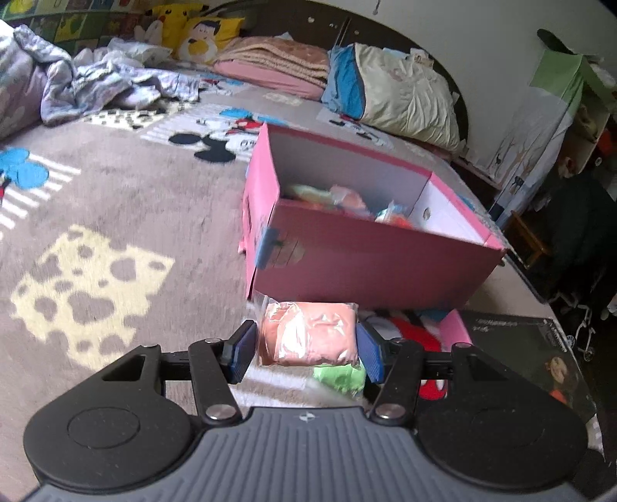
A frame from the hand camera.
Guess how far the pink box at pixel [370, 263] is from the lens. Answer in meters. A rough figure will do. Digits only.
0.24
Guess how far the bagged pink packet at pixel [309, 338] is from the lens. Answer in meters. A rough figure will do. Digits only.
0.14
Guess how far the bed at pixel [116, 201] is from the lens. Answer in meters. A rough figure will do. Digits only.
0.29
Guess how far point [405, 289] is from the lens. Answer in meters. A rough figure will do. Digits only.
0.27
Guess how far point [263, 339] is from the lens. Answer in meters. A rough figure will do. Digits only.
0.14
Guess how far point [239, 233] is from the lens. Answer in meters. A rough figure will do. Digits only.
0.32
